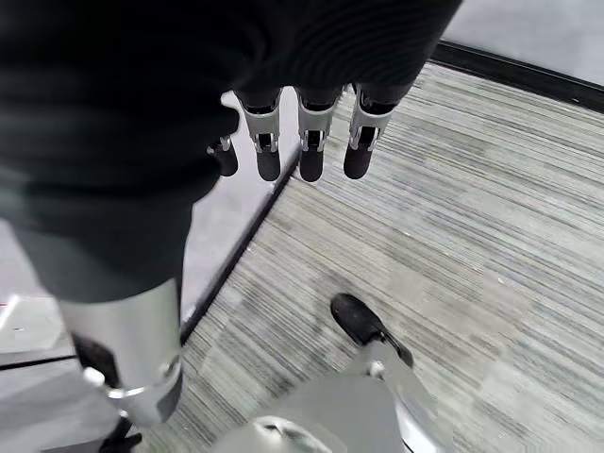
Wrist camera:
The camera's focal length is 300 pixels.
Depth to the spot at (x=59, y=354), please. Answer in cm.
44.7 cm
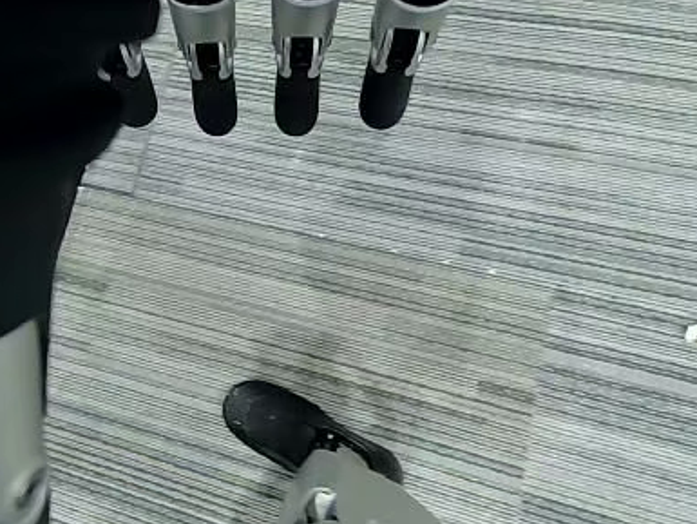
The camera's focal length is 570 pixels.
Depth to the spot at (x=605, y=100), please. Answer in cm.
66.0 cm
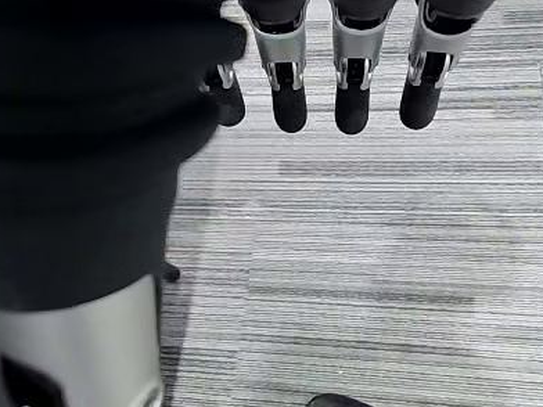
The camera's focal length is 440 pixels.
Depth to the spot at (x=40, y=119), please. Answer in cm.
5.2 cm
